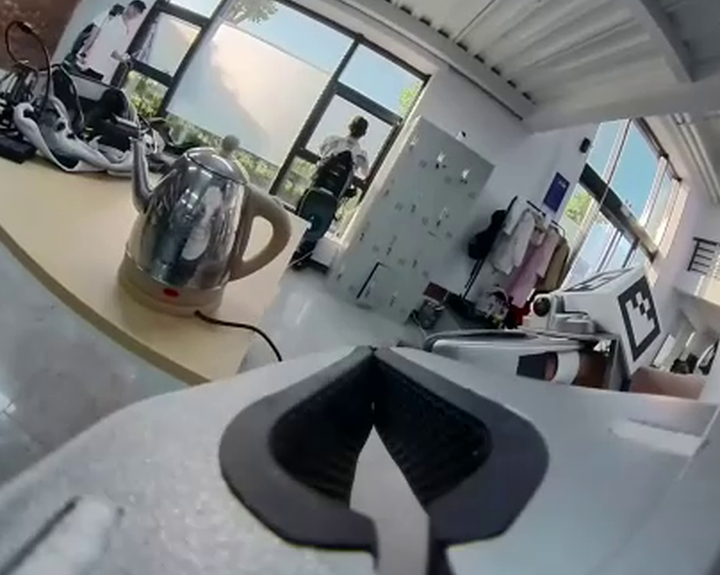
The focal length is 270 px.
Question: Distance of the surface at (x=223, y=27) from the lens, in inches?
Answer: 77 inches

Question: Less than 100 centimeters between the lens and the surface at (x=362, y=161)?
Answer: no

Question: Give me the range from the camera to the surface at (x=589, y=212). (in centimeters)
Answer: 337 centimeters

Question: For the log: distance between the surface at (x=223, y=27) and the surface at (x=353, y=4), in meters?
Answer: 1.58 meters

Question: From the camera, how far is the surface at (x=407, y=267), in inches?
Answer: 101 inches

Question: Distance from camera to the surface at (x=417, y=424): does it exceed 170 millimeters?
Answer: no

